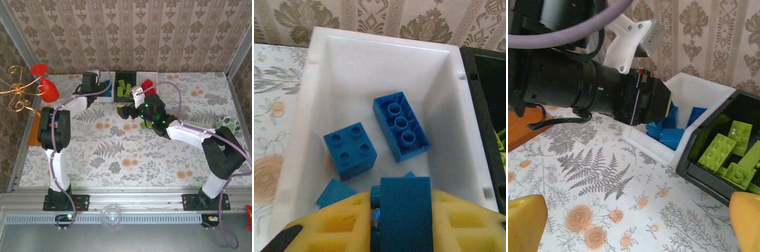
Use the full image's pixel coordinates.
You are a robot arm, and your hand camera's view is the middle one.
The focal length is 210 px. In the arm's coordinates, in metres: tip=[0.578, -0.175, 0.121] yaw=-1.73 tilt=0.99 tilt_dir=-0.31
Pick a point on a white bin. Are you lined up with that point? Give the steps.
White bin: at (332, 68)
Going straight down, the gripper lands at: (401, 201)
Error right in the image: about -0.049 m
Error up in the image: about 0.115 m
Image right, in the arm's axes = (cos(yaw), sin(yaw)) = (cos(-1.73), sin(-1.73)) = (-0.159, -0.987)
Image up, in the arm's axes = (-sin(yaw), cos(yaw)) = (0.987, -0.159)
Move = error right * image right + error up * image up = -0.049 * (-0.159, -0.987) + 0.115 * (0.987, -0.159) = (0.121, 0.030) m
Goal = tip + move = (0.578, -0.175) + (0.121, 0.030) = (0.699, -0.145) m
Length of the move = sqrt(0.121^2 + 0.030^2) = 0.125 m
Lined up (within 0.02 m)? 0.125 >= 0.02, so no
